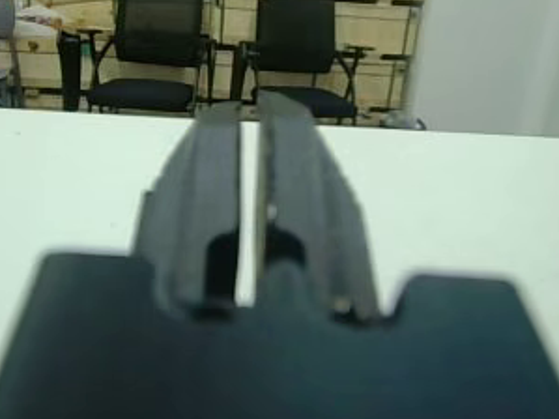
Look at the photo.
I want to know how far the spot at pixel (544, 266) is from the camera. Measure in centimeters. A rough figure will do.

Maybe 39 cm.

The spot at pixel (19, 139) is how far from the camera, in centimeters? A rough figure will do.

59 cm or so.

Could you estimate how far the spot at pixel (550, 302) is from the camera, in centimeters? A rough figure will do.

35 cm, roughly.

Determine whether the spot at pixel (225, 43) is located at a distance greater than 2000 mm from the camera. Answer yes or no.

Yes

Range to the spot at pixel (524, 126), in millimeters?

About 3227 mm from the camera.

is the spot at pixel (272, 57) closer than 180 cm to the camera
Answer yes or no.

No

